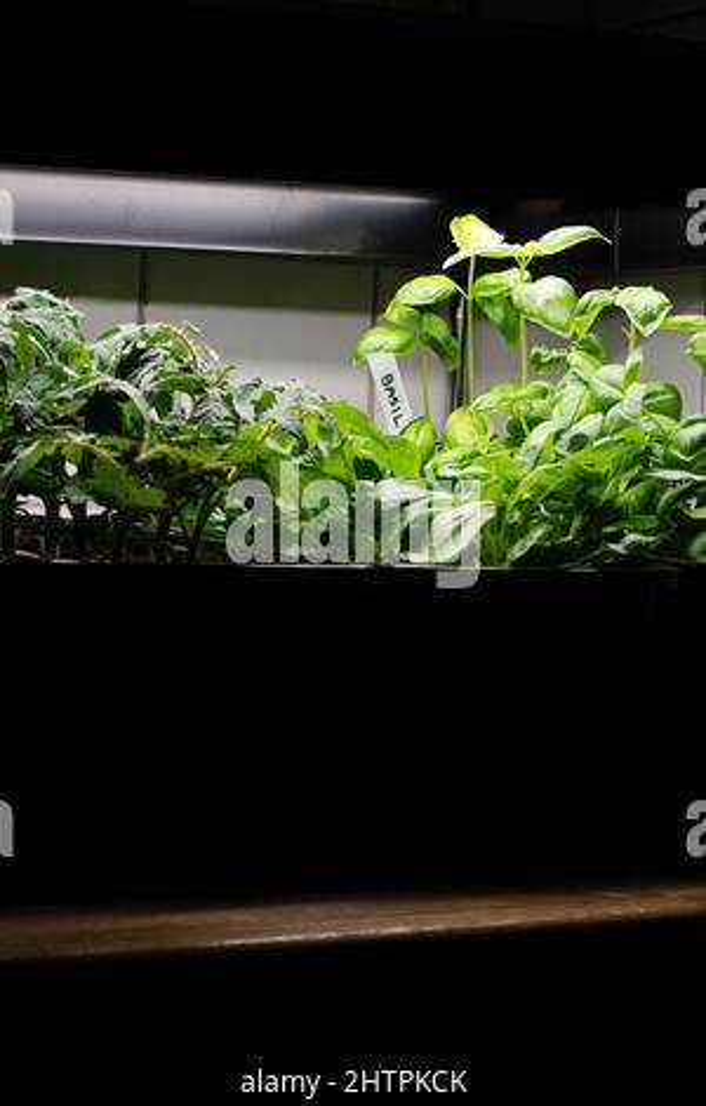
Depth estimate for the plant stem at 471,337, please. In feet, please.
About 6.1 feet
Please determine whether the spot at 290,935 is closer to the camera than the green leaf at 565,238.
Yep
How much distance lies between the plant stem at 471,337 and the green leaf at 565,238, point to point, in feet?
About 0.8 feet
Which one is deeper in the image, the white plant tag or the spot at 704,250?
The spot at 704,250
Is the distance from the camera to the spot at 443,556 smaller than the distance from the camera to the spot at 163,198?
Yep
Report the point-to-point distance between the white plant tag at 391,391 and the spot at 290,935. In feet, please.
About 1.4 feet
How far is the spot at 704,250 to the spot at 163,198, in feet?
About 1.8 feet
